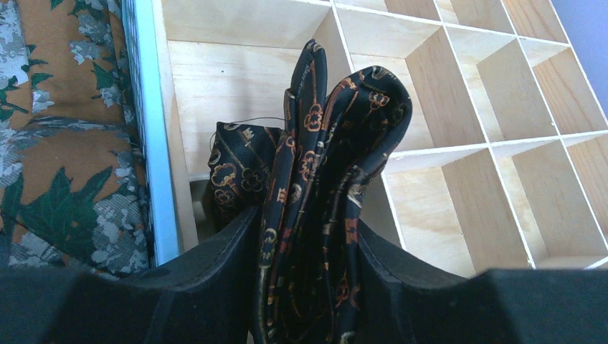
[request] Where along the depth axis is pixel [521, 249], counting from the camera? A rough figure will do. Say it as you would aloud.
[reply] Twenty-two centimetres
[request] Where along the depth axis is pixel [333, 314], counting from the camera? A rough figure will do. Say it as you would aloud.
[reply] Nine centimetres
[request] Where along the depth axis is pixel [107, 92], counting from the camera? A rough figure will do. Say it as you would aloud.
[reply] Sixteen centimetres
[request] Where along the depth axis is the wooden tray at pixel [459, 94], counting from the camera? A rough figure will do. Say it as you would aloud.
[reply] Twenty-five centimetres
